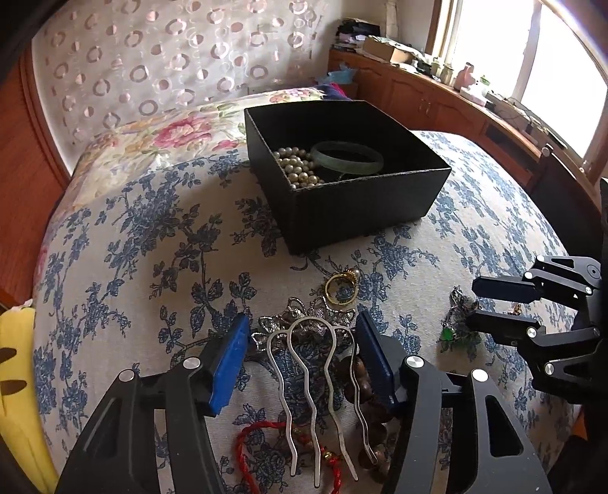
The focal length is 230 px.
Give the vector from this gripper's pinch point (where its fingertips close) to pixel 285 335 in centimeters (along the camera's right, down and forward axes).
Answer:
(-0.9, 0.6, -1.0)

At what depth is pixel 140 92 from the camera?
1.08 metres

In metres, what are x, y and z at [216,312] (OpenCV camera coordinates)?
(-0.052, 0.032, 0.130)

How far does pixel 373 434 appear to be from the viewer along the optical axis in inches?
3.58

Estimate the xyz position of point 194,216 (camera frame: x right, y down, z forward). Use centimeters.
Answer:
(-8.7, -3.4, 17.0)

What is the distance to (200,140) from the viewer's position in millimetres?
751

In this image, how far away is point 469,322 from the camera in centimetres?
12.0

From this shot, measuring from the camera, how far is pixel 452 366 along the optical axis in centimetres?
11.7

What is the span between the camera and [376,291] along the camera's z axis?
0.14 meters

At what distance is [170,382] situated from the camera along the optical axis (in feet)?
0.20

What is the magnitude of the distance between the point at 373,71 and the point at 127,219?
183.3cm

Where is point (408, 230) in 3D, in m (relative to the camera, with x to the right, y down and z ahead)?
(0.085, -0.023, 0.176)

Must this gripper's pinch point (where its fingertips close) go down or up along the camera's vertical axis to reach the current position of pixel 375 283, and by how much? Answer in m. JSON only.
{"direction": "up", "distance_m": 0.019}

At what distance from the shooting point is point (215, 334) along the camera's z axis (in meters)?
0.12

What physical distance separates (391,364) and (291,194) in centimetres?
8.8

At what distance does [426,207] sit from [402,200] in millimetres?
39

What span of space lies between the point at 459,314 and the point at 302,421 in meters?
0.13

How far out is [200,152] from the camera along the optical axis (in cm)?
69.3

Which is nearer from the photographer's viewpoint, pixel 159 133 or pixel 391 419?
pixel 391 419

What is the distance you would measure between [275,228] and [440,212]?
6.07 inches

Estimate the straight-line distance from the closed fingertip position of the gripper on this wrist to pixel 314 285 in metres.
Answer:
0.02

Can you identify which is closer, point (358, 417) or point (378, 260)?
point (358, 417)

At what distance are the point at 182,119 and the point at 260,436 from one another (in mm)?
1216

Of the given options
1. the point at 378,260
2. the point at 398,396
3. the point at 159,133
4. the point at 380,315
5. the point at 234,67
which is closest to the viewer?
the point at 398,396

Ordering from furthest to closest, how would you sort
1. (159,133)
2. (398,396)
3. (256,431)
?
(159,133)
(256,431)
(398,396)

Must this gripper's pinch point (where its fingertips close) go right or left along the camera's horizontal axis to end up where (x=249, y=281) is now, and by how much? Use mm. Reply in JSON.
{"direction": "left", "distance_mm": 34}

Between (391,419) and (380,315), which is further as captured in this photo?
(380,315)
